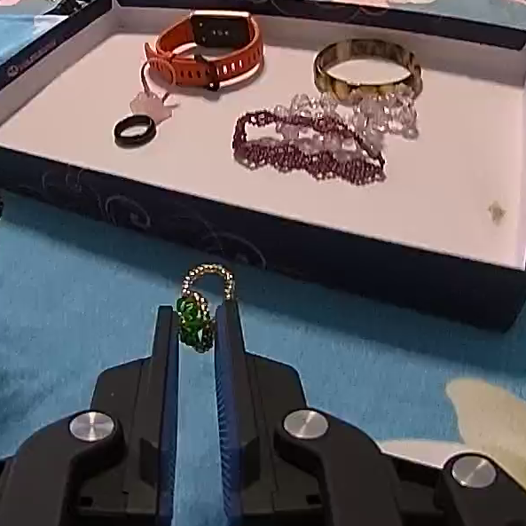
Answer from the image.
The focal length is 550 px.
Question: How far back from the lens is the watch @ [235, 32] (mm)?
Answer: 333

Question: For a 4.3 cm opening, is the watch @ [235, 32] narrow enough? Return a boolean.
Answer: false

